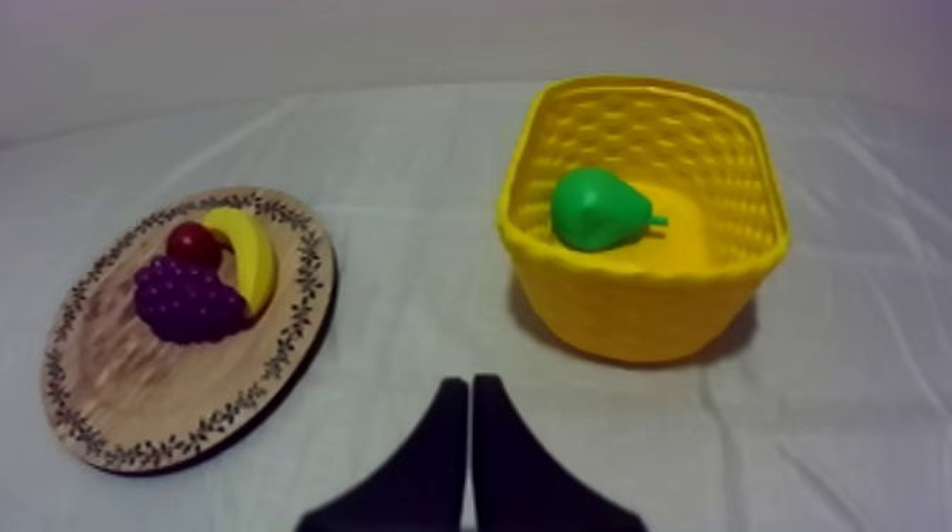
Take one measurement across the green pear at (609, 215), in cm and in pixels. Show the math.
Actual size ≈ 6.1 cm
Edge pixels: (609, 171), (609, 249)
Apparent size = 249 - 171 = 78 px
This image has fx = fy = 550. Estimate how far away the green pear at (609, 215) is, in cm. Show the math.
Distance from the camera = focal length × actual size / apparent size = 550 × 6.1 / 78 = 43.0 cm
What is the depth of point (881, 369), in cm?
33.1
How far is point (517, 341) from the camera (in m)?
0.379
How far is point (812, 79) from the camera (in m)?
0.563
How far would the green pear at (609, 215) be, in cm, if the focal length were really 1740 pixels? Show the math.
Distance from the camera = focal length × actual size / apparent size = 1740 × 6.1 / 78 = 136.1 cm
